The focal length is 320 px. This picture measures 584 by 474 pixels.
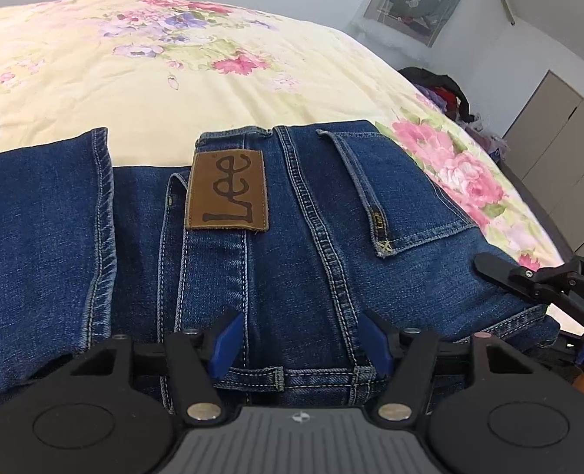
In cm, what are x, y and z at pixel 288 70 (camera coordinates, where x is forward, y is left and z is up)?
(54.5, 0.8, 30.6)

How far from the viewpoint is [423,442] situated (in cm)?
5.0

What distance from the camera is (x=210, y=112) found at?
366mm

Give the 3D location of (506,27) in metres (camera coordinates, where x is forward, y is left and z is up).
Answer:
(2.476, -2.390, 2.381)

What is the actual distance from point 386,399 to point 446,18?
339.4 centimetres

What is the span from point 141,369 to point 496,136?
314.7cm

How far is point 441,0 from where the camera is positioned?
213.1cm

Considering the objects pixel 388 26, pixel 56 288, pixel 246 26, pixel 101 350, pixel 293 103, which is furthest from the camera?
pixel 388 26

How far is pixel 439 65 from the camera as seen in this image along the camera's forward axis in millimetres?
2787

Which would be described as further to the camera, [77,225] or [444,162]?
[444,162]

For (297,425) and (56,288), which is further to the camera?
(56,288)

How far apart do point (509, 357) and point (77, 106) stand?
16.77 inches

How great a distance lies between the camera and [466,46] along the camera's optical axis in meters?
2.630

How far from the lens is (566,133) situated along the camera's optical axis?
2.220 meters

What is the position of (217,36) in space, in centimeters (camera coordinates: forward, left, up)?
(58.3, 16.0, 42.5)

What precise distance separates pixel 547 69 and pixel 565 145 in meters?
0.836

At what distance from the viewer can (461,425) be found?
5.1 cm

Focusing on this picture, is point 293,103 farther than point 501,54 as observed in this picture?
No

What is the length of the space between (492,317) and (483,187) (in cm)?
36.7

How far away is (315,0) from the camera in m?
1.905

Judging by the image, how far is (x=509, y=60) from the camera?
8.532 feet

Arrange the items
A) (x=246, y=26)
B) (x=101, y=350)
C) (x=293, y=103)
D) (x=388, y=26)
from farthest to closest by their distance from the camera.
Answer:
1. (x=388, y=26)
2. (x=246, y=26)
3. (x=293, y=103)
4. (x=101, y=350)

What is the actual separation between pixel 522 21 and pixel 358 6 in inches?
82.90
